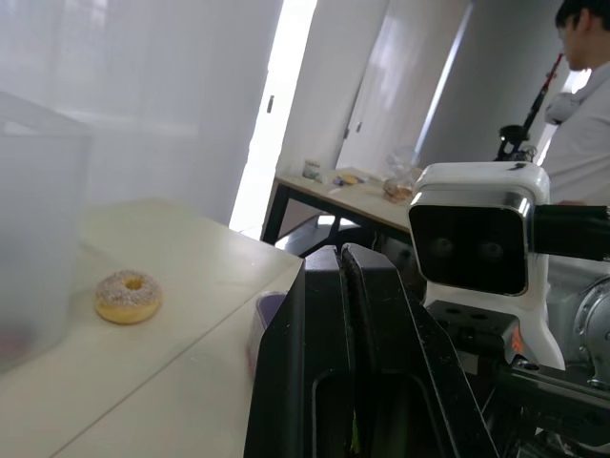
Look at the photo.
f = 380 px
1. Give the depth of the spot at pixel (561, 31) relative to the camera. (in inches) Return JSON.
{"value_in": 40.0}
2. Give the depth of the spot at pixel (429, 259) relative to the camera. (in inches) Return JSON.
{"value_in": 6.0}
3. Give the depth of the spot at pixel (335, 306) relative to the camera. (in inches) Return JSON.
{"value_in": 2.6}
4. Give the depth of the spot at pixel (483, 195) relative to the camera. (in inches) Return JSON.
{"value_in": 5.1}
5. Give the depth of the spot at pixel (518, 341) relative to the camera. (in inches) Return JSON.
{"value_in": 5.7}
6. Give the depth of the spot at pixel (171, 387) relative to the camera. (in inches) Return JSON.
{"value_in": 14.9}
